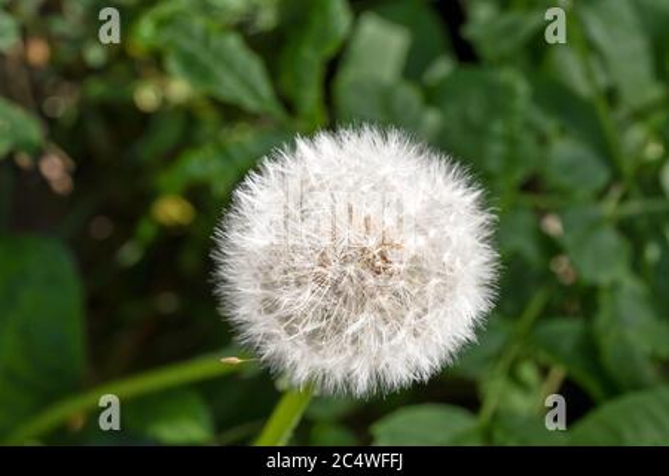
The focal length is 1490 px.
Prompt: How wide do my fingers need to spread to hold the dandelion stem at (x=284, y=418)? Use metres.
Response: 0.005 metres

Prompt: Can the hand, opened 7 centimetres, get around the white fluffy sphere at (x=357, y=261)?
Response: yep

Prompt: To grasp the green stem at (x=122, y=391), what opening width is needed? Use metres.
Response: 0.004 metres

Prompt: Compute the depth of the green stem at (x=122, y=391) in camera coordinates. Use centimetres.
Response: 30.5 centimetres

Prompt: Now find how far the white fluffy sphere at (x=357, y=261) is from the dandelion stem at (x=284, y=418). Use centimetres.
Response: 3.5 centimetres

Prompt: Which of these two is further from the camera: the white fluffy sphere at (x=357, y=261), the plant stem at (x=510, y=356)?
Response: the plant stem

